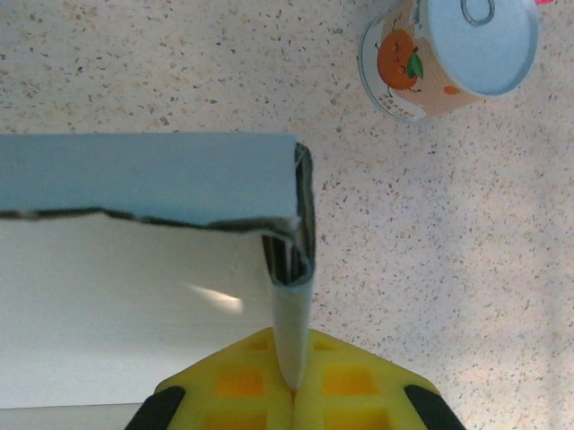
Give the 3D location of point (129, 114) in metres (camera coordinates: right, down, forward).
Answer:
(-0.081, -0.053, 0.178)

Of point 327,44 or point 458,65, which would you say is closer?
point 458,65

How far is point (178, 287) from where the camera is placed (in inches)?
6.55

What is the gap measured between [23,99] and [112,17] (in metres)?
0.059

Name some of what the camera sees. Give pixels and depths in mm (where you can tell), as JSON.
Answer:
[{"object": "box", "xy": [148, 175]}, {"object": "can", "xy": [448, 54], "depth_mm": 171}]

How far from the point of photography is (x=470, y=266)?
10.17 inches

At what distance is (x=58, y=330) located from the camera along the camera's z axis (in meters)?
0.158

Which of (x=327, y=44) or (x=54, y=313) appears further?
(x=327, y=44)

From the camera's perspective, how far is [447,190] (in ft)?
0.819

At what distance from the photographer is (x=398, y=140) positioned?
0.768 ft

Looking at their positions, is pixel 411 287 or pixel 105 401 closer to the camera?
pixel 105 401

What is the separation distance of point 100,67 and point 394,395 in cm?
19.0

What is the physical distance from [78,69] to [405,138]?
0.194 metres

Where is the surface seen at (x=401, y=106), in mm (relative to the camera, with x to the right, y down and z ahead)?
(69, -69, 214)

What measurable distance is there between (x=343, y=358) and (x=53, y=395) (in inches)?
6.49

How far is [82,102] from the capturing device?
0.170m

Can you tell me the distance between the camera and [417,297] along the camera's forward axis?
0.242 metres

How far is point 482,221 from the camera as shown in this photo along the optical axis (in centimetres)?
26.2
